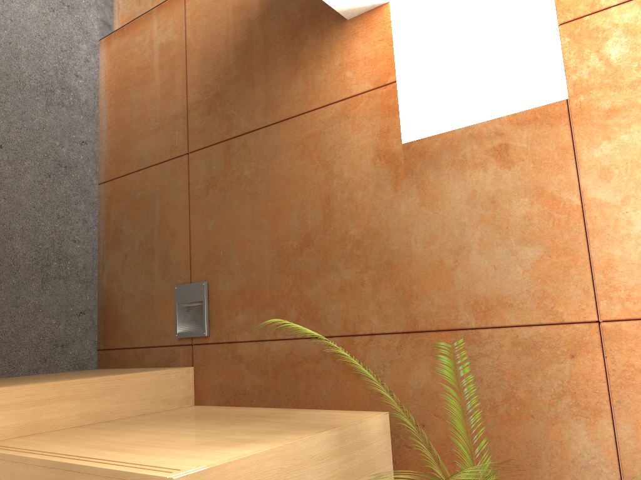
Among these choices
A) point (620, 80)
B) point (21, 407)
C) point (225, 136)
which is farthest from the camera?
point (225, 136)

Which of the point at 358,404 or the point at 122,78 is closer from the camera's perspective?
the point at 358,404

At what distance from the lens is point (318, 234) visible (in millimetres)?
2320

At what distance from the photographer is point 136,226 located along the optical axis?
305cm

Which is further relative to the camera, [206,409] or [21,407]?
[206,409]

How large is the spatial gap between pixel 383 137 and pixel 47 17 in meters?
2.26

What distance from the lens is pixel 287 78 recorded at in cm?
251

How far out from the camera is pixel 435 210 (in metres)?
2.02

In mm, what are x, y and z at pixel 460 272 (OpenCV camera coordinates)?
(490, 113, 1944)

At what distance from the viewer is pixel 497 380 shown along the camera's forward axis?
1.83 metres

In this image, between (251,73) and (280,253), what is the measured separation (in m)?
0.89

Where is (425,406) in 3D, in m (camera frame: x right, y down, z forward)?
(0.37, 0.59, 1.97)

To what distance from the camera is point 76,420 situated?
7.10 feet

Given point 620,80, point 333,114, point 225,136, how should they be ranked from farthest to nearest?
point 225,136 → point 333,114 → point 620,80

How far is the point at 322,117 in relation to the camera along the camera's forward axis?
2.37 m

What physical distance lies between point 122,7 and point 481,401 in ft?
10.4

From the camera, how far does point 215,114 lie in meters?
2.77

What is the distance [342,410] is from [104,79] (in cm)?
248

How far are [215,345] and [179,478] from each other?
1.36 meters

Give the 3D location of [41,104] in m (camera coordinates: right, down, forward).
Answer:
(-1.55, -0.75, 3.09)

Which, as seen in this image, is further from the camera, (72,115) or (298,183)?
(72,115)

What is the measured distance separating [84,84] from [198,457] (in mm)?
2644

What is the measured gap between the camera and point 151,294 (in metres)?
2.92
